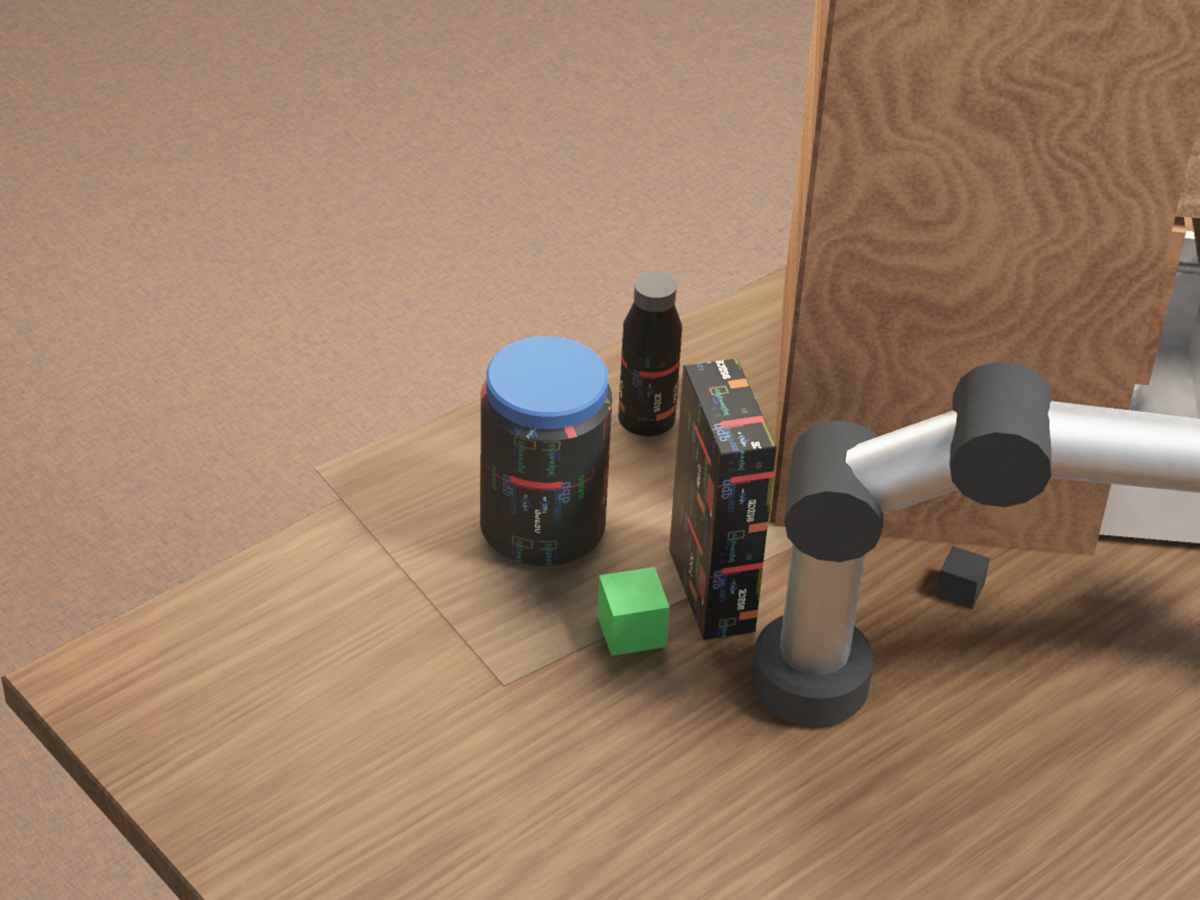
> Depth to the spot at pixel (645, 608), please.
In camera coordinates, the spot at pixel (645, 608) has a depth of 5.4ft.
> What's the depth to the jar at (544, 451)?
Looking through the camera, the jar at (544, 451) is about 5.4ft away.
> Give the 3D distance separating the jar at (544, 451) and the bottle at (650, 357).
The bottle at (650, 357) lies at a distance from the jar at (544, 451) of about 0.5ft.
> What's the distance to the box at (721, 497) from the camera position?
The box at (721, 497) is at a depth of 5.2ft.
